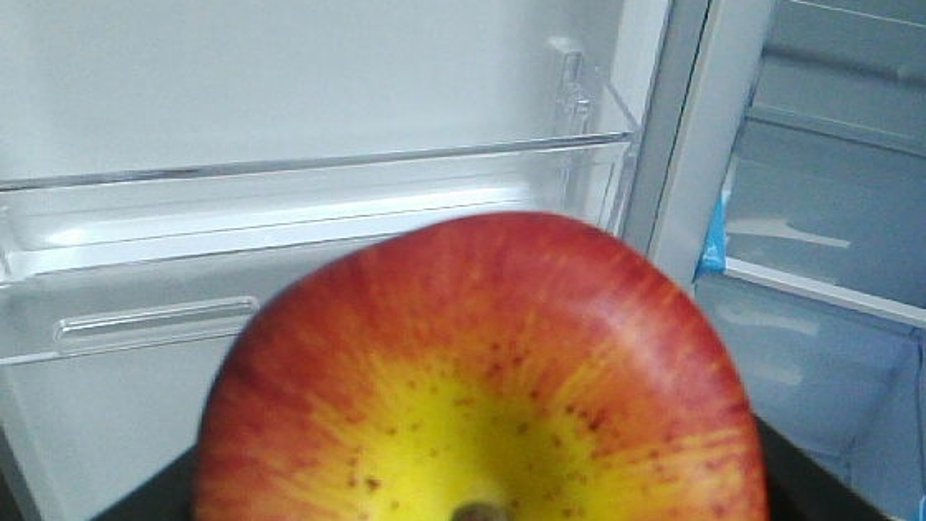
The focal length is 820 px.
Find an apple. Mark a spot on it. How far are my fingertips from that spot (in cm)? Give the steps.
Where the fingertips would meet: at (494, 474), depth ≈ 12.0 cm
Apple: at (482, 470), depth ≈ 9.1 cm
Forward = object depth - fingertip depth = 9.1 - 12.0 = -2.9 cm
Right of the fingertips ≈ -0.1 cm
Down from the fingertips ≈ -0.8 cm
Total distance = √(forward² + right² + down²) = √((-2.9)² + (-0.1)² + (-0.8)²) = 3.0 cm
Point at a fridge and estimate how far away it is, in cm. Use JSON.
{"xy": [235, 90], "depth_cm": 37.1}
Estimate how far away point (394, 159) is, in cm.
38.5
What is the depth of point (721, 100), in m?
0.442
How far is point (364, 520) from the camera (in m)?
0.088
